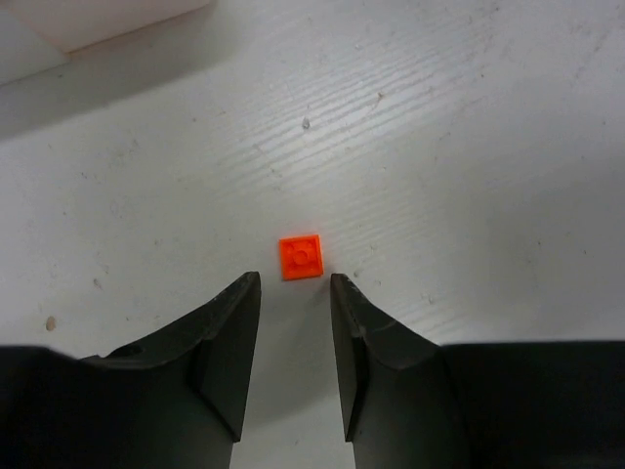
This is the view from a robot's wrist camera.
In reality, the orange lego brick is 1.7cm wide.
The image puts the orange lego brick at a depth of 15.4cm.
